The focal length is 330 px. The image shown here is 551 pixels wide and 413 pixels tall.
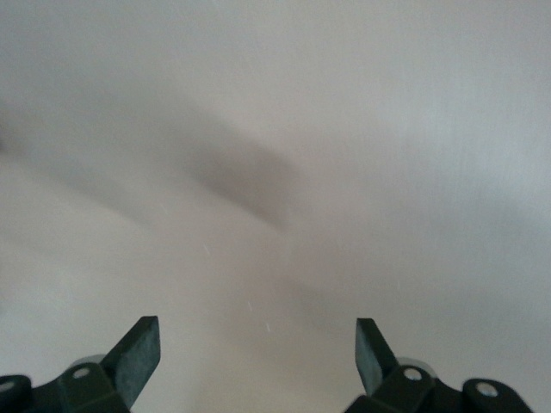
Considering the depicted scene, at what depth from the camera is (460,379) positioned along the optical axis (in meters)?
0.290

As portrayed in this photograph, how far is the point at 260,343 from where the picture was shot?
0.931 feet

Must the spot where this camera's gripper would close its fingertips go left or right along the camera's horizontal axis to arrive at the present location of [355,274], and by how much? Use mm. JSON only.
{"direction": "right", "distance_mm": 68}

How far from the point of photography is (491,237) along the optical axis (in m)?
0.232

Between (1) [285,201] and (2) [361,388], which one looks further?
(2) [361,388]

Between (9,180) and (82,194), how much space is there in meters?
0.052

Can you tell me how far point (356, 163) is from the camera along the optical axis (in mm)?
216

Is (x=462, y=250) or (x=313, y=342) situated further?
(x=313, y=342)

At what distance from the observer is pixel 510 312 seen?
0.846 ft

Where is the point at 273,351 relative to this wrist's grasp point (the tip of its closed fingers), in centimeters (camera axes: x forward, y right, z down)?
(12.3, 0.6, 6.0)

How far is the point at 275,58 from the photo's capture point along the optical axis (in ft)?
0.632

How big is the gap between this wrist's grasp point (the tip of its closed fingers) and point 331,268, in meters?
0.101

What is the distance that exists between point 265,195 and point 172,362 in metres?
0.185

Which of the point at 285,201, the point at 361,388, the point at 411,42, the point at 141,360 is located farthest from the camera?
the point at 361,388

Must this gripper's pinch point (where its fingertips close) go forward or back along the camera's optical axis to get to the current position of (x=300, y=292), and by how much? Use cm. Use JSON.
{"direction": "forward", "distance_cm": 9.6}

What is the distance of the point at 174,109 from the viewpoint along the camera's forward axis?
0.681 ft

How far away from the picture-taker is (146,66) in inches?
7.79

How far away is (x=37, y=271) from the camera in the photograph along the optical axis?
10.41 inches

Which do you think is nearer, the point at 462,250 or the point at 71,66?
the point at 71,66

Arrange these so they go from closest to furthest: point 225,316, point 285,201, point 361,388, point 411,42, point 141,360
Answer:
point 141,360
point 411,42
point 285,201
point 225,316
point 361,388

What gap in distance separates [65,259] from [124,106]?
0.135 m

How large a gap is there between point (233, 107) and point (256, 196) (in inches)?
2.36

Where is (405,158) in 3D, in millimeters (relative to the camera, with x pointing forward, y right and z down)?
(213, 82, -33)

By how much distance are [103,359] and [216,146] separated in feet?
0.453

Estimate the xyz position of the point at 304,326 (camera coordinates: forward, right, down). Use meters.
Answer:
(0.274, 0.021, 0.096)

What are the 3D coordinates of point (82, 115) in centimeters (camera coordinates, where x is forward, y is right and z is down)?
(21.2, -12.5, -6.1)

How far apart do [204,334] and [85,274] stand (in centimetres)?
10.7
